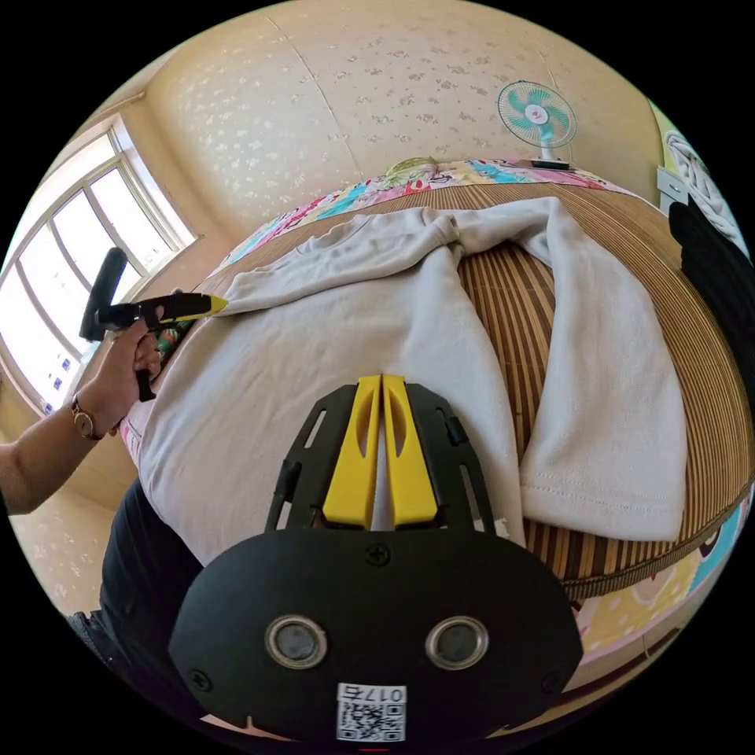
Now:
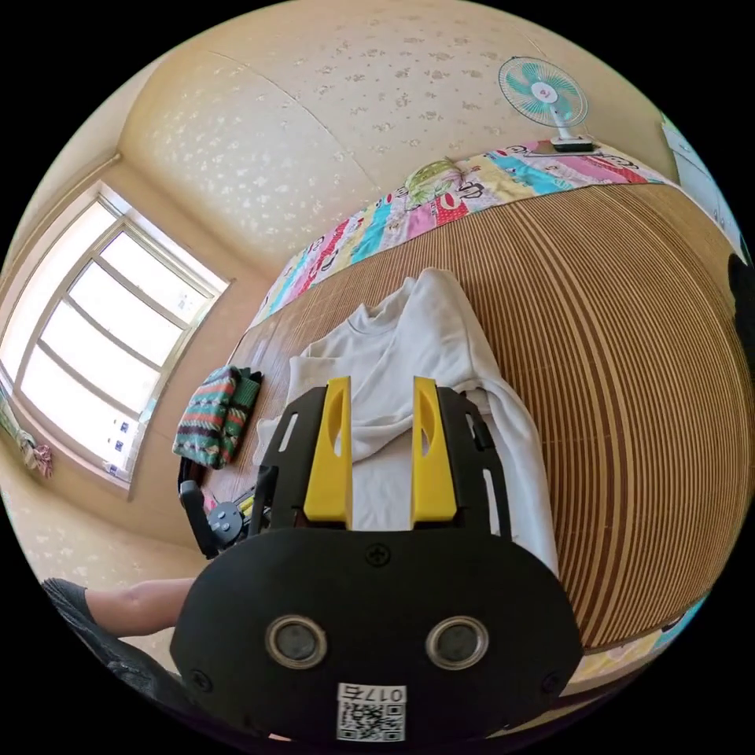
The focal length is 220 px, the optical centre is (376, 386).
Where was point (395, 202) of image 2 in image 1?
[372, 185]
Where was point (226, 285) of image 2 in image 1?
[193, 239]
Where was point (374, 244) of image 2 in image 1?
[341, 209]
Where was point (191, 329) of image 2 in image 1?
[148, 277]
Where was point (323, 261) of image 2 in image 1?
[291, 223]
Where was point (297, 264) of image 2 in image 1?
[266, 228]
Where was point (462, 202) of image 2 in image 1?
[429, 185]
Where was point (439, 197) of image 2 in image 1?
[411, 182]
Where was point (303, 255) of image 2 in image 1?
[274, 222]
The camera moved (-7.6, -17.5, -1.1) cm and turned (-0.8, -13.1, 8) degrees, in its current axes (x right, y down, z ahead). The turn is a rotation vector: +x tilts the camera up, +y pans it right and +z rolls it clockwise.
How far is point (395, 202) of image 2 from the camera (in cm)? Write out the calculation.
Match in image 1: (372, 185)
Lens distortion: too large to triangulate
Estimated depth: about 96.4 cm
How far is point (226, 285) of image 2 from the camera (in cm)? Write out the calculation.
Match in image 1: (193, 239)
Lens distortion: too large to triangulate
Estimated depth: about 166.0 cm
